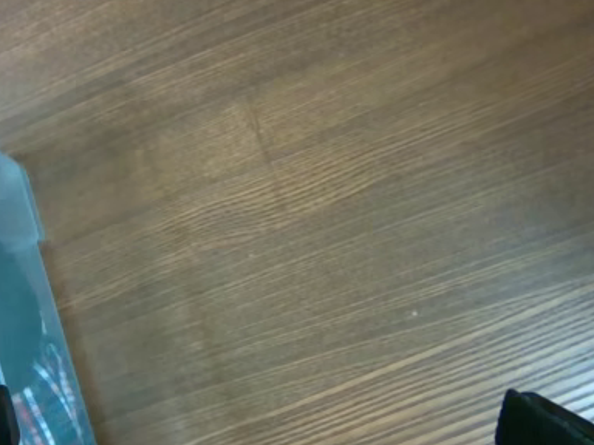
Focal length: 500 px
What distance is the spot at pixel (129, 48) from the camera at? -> 386 millimetres
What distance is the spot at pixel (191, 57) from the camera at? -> 382 millimetres
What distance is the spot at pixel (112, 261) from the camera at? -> 369 millimetres
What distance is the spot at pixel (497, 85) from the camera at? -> 366 millimetres
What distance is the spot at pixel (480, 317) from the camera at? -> 350 millimetres
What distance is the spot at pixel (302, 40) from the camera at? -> 378 millimetres
